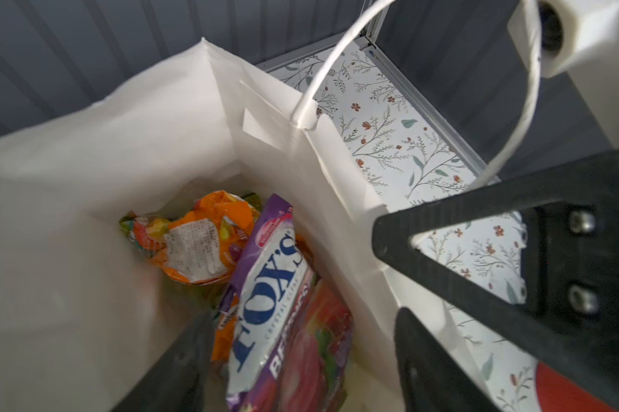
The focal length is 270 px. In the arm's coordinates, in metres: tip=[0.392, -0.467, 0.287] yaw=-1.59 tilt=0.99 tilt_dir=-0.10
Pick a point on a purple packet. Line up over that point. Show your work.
Purple packet: pixel (271, 281)
Going straight down, the gripper lands at: (286, 331)
Offset right in the picture ≈ -0.009 m
Offset up in the picture ≈ 0.025 m
Picture right, in the arm's axes = (cos(yaw), sin(yaw)) = (cos(-1.59), sin(-1.59)) = (-0.019, -1.000)
Picture up, in the arm's axes = (-sin(yaw), cos(yaw)) = (1.000, -0.019)
Move = offset right × picture right + offset up × picture up = -0.009 × (-0.019, -1.000) + 0.025 × (1.000, -0.019) = (0.025, 0.009) m
New position = tip + move = (0.392, -0.467) + (0.025, 0.009) = (0.417, -0.458) m
Distance to move = √(0.025² + 0.009²) = 0.027 m
Lined up before the move (within 0.02 m)? 0.027 ≥ 0.02, so no
